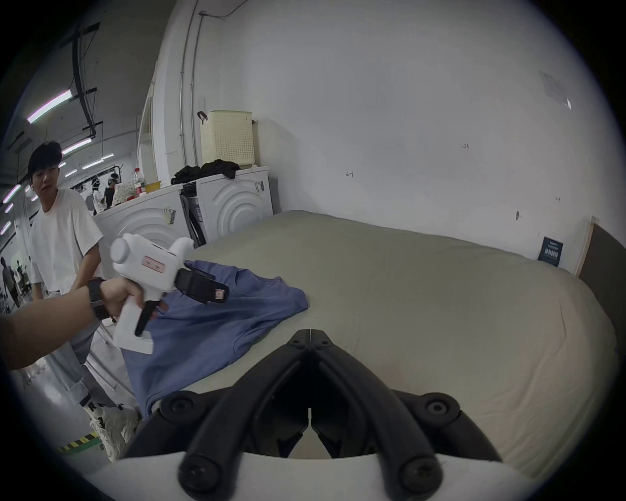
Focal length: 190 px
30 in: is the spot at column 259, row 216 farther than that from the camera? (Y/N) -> Y
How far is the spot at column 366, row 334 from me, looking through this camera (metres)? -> 0.344 m
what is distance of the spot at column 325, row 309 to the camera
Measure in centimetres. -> 42.1 cm
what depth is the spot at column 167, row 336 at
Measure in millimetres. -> 324 mm
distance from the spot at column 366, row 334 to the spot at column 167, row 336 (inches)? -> 18.2 in
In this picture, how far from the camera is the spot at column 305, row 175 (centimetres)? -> 123.0 cm
